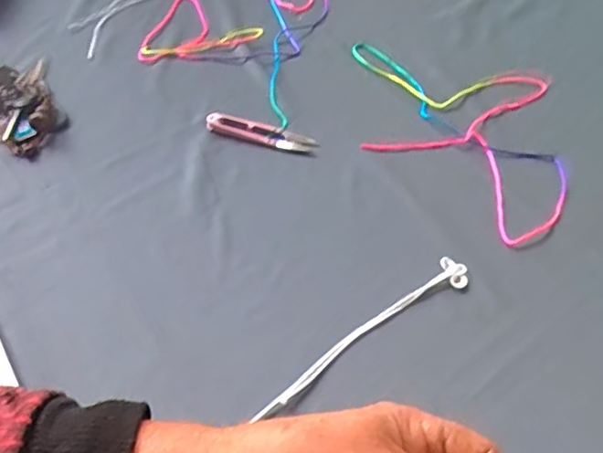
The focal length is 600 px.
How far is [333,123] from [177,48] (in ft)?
0.63

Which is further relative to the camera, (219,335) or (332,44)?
(332,44)

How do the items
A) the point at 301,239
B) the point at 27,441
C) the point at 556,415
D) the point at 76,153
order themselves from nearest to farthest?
the point at 27,441 → the point at 556,415 → the point at 301,239 → the point at 76,153

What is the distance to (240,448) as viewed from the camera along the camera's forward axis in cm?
24.3

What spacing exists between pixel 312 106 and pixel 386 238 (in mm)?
176

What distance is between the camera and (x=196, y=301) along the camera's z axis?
0.44 m

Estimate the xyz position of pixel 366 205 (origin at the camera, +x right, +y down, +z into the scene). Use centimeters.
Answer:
(5.4, -1.7, 50.2)

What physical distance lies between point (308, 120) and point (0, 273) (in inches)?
11.63

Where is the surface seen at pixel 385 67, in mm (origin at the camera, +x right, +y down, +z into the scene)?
(88, -167, 634)

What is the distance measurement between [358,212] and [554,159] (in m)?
0.20

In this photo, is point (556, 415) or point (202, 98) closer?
point (556, 415)

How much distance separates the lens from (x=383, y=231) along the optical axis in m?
0.48

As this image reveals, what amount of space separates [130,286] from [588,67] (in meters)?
0.53

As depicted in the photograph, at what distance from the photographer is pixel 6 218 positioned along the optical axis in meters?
0.48

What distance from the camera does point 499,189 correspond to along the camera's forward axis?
527 mm

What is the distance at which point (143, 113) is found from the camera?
57.2cm

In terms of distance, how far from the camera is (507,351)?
1.392ft

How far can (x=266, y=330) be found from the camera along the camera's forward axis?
0.43 meters

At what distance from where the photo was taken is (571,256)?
18.92 inches

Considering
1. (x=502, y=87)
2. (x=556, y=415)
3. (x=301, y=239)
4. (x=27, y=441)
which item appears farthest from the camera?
(x=502, y=87)

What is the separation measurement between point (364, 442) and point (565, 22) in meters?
0.62

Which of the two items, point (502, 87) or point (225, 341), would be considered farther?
point (502, 87)

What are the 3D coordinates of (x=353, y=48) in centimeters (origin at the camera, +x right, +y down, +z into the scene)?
(5.6, -19.2, 65.3)
